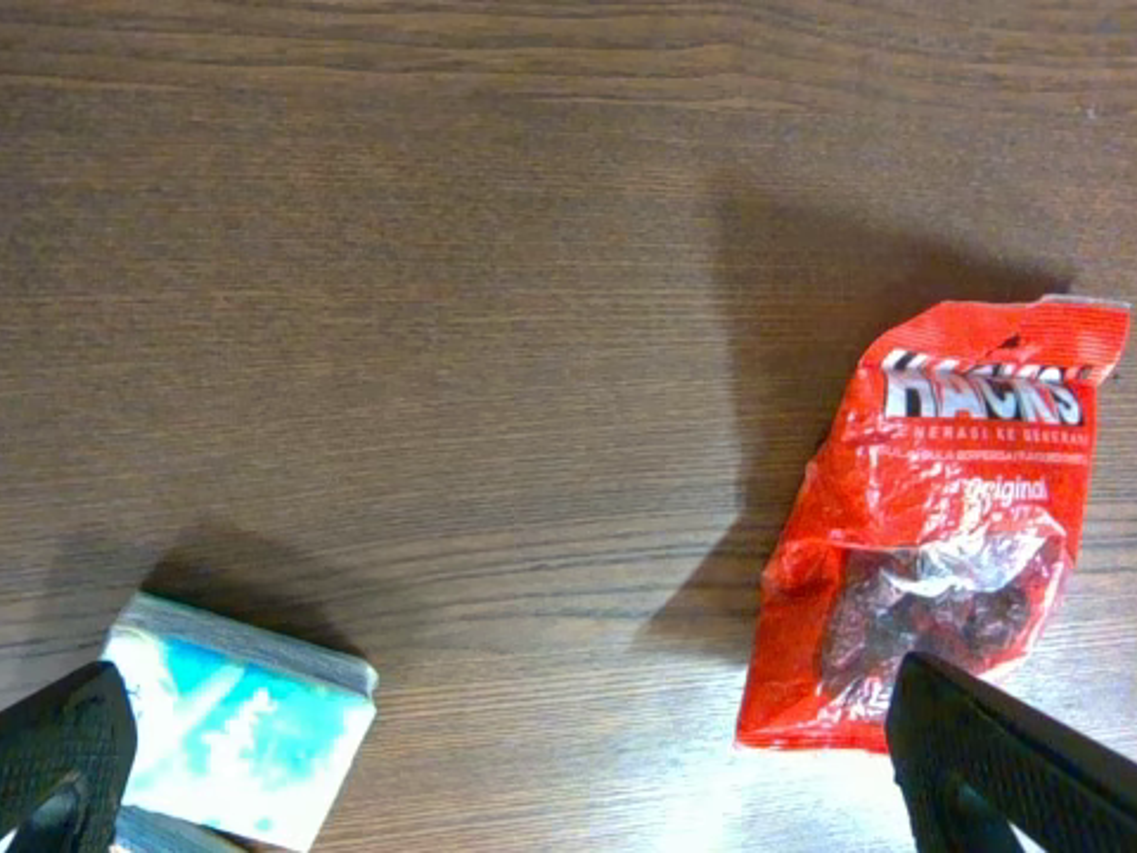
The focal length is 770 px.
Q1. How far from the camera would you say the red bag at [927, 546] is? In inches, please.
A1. 9.2 in.

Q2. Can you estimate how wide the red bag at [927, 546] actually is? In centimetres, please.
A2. 8.6 cm.

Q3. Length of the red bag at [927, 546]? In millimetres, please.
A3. 140 mm.

